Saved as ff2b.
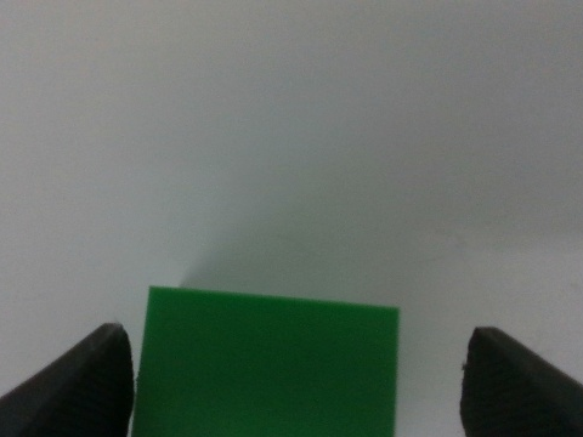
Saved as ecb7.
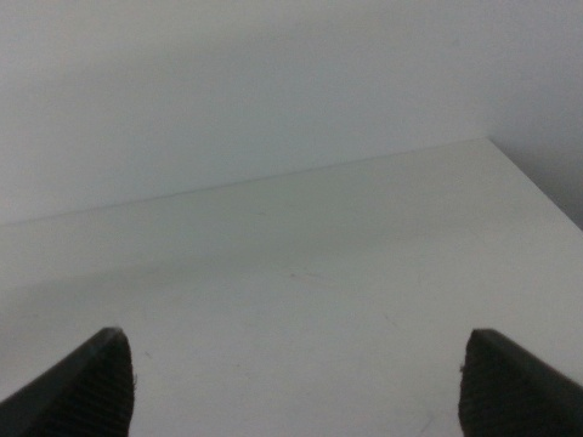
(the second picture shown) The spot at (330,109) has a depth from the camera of 63.4 cm.
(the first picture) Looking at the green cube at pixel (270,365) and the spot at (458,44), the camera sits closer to the green cube at pixel (270,365).
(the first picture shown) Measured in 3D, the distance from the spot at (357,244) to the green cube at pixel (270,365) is 6.5 cm.
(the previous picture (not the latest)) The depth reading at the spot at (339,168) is 16.3 cm.
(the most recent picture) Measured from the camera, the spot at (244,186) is 65.8 cm away.
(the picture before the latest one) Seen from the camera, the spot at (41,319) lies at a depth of 14.8 cm.
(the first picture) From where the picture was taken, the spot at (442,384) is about 16.4 cm away.
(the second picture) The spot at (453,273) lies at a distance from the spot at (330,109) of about 26.9 cm.
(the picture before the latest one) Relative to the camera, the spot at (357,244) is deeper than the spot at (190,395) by 5.9 cm.
